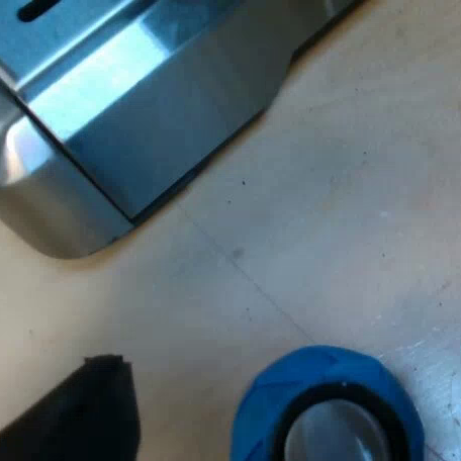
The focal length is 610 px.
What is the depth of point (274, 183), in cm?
19.1
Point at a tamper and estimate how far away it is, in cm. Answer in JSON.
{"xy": [328, 425], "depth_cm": 10.4}
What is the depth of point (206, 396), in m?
0.174
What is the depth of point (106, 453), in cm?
10.3
